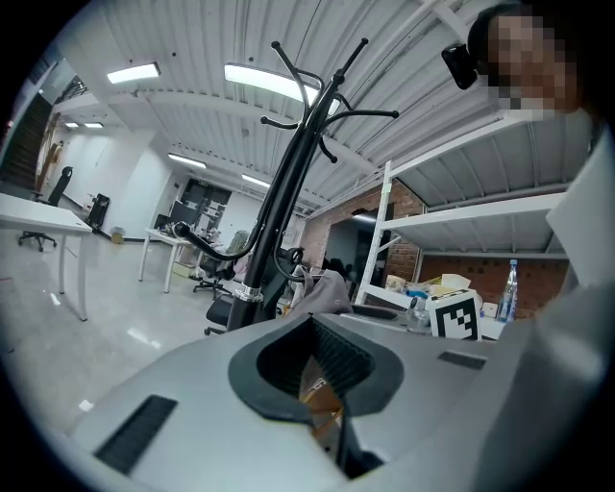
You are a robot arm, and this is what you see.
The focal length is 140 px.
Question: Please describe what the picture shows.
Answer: The picture is a wide-angle view of an office-like room with a black coat stand, desks and chairs, a white shelving unit, a brick wall, and part of a grey gripper in the foreground.

Question: Is the camera closer to the stand at x=288, y=184 than to pixel x=441, y=229?
Answer: yes

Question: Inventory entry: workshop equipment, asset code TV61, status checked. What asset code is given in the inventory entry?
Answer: The asset code given in the entry is TV61.

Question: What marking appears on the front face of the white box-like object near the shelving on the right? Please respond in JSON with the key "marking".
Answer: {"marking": "a black and white square fiducial marker"}

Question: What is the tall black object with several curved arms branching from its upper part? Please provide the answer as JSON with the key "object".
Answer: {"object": "coat stand"}

